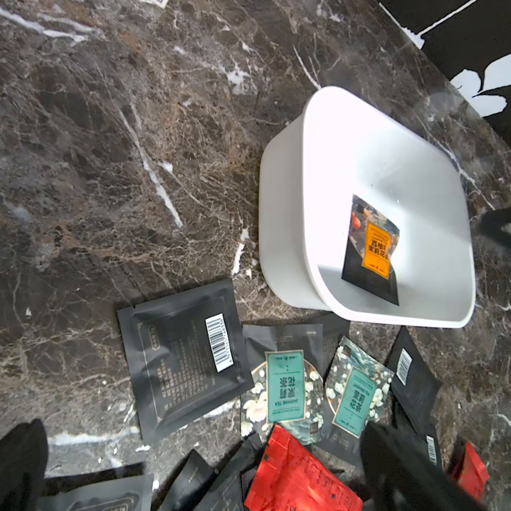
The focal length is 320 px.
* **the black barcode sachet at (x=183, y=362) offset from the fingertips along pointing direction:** 0.096 meters
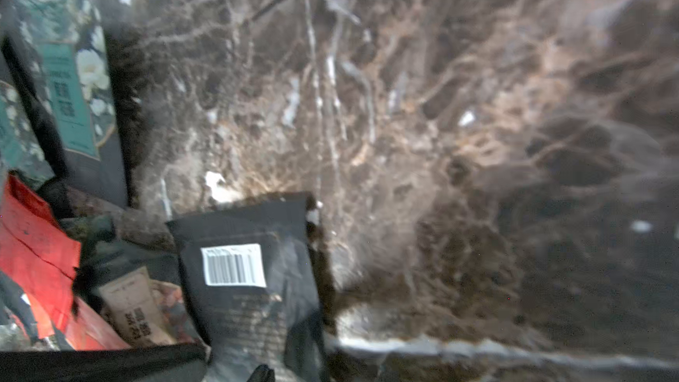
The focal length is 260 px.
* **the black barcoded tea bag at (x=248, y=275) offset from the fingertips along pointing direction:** 0.030 meters
